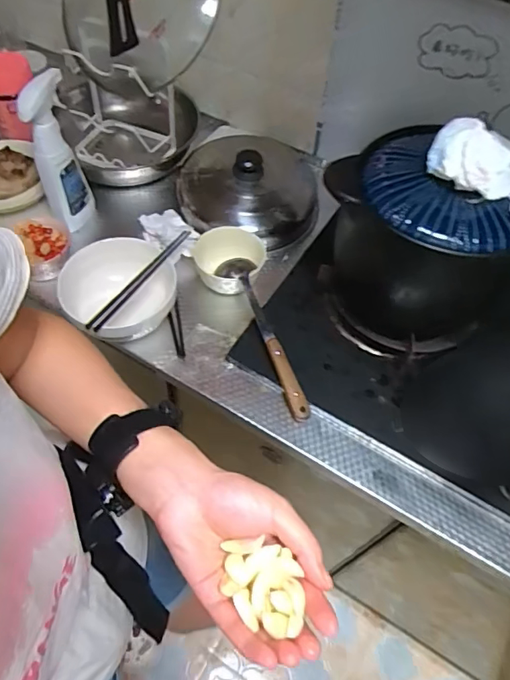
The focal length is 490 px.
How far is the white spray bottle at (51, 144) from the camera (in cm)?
81.6
